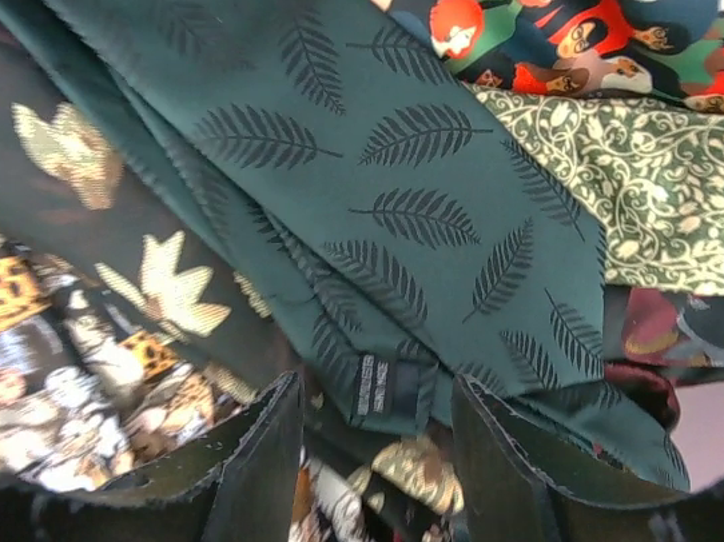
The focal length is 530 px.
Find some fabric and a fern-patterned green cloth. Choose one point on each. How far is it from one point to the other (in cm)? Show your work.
Fabric: pixel (681, 186), depth ≈ 16.7 cm
Fern-patterned green cloth: pixel (319, 148), depth ≈ 15.4 cm
Offset in the image plane ≈ 11.5 cm
Depth offset = 16.7 - 15.4 = 1.3 cm
Straight-line distance = sqrt(offset in the image plane^2 + depth offset^2) = sqrt(11.5^2 + 1.3^2) = 11.6 cm
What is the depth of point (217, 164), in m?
0.145
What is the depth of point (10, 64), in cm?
12.2
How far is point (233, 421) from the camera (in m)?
0.105
